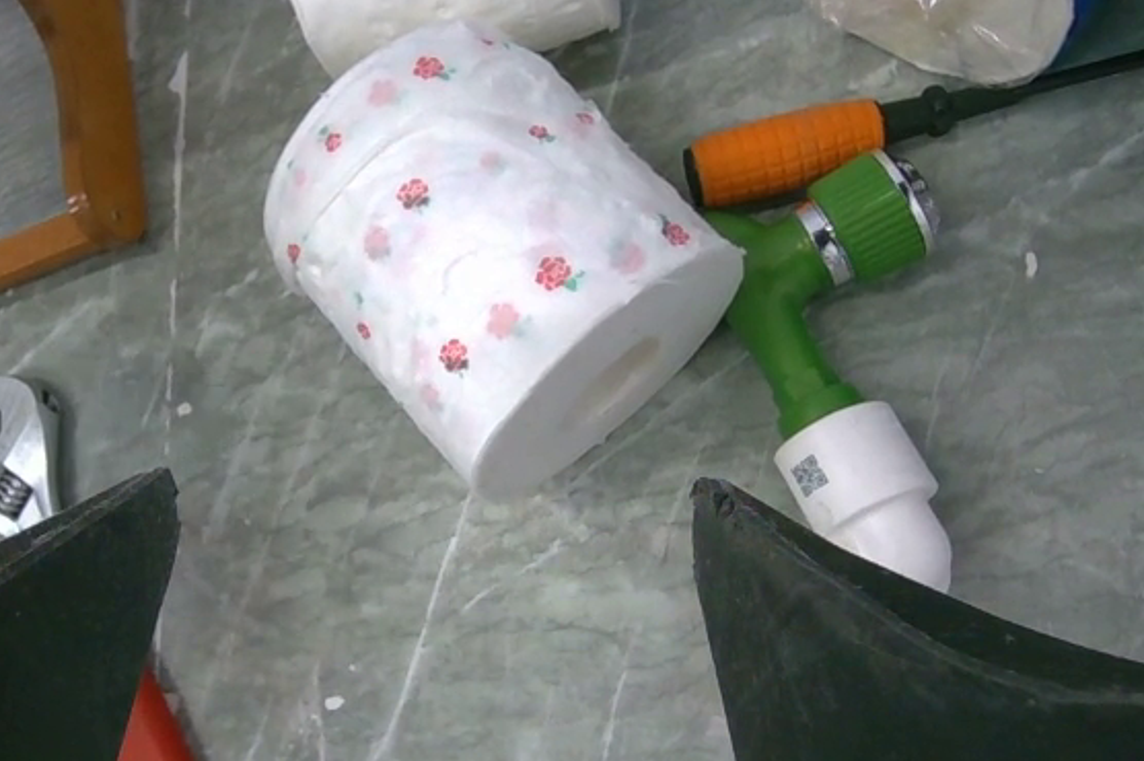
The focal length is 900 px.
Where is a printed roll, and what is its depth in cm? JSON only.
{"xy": [513, 268], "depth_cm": 24.0}
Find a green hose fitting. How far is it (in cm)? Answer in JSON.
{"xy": [859, 231], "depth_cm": 27.7}
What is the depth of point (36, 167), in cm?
45.1
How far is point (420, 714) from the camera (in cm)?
33.5
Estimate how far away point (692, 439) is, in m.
0.318
